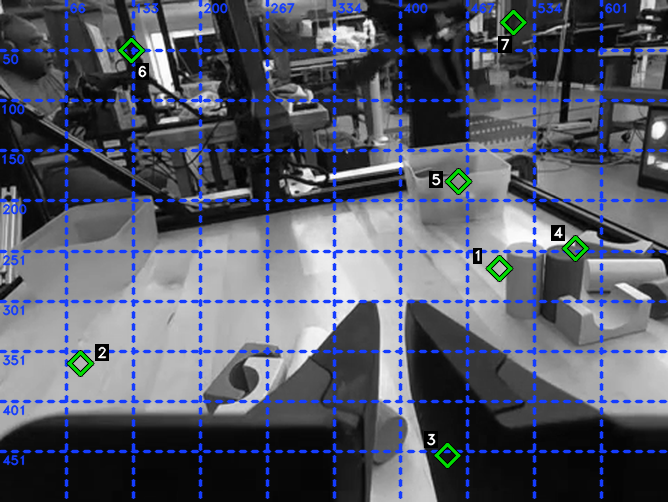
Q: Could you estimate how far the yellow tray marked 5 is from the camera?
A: Estimated at 57.9 cm.
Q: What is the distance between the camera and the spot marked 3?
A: Approximately 7.8 cm.
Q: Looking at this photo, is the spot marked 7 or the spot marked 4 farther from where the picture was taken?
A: Farther: the spot marked 7
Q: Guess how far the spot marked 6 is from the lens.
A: I'd say 195.3 cm.
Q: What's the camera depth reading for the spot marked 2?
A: About 42.1 cm.
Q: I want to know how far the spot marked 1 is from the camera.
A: Maybe 48.0 cm.
